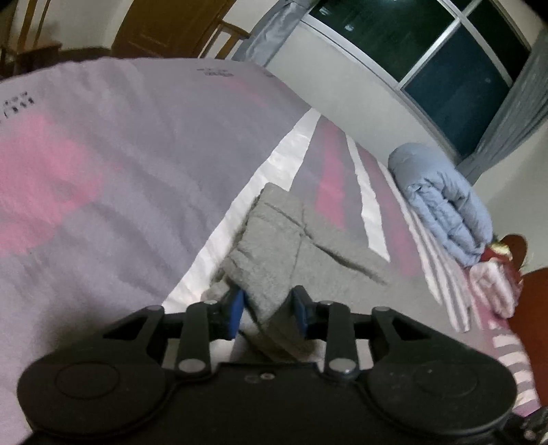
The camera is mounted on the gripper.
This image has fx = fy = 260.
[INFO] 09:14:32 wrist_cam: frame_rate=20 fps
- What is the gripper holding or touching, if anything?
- The crumpled grey cloth
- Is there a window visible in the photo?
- Yes, at the upper right.
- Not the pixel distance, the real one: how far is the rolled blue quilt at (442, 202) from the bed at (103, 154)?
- 1.040 metres.
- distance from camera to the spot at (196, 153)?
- 0.257 metres.
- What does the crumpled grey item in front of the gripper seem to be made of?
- It seems to be made of soft fabric.
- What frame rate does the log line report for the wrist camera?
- 20 fps
